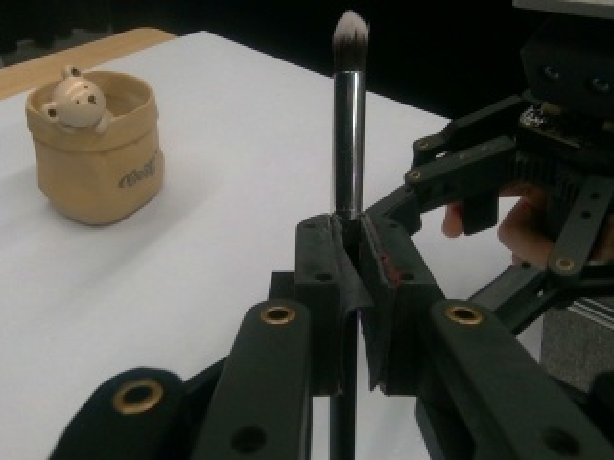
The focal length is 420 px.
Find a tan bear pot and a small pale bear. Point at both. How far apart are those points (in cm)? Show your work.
Tan bear pot: pixel (100, 167), depth ≈ 26.2 cm
Small pale bear: pixel (75, 110), depth ≈ 22.7 cm
Offset in the image plane ≈ 2.7 cm
Depth offset = 26.2 − 22.7 = 3.5 cm
Distance = √(offset in the image plane² + depth offset²) = √(2.7² + 3.5²) = 4.4 cm
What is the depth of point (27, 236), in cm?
27.6
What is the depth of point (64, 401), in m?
0.20
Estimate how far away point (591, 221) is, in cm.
14.5
